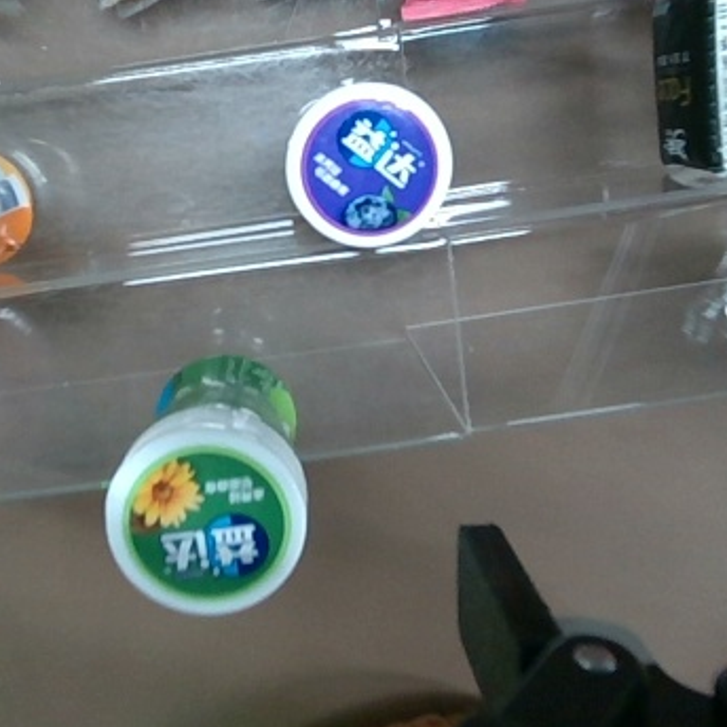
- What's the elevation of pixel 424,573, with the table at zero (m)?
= 0.000
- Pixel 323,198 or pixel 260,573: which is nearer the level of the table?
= pixel 323,198
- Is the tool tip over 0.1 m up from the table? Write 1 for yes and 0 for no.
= 1
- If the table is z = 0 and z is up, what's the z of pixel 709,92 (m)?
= 0.141
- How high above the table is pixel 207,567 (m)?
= 0.232
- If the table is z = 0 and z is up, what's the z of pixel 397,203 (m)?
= 0.171
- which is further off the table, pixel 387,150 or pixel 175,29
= pixel 387,150
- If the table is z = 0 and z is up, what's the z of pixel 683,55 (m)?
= 0.127
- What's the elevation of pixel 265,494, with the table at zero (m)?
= 0.232
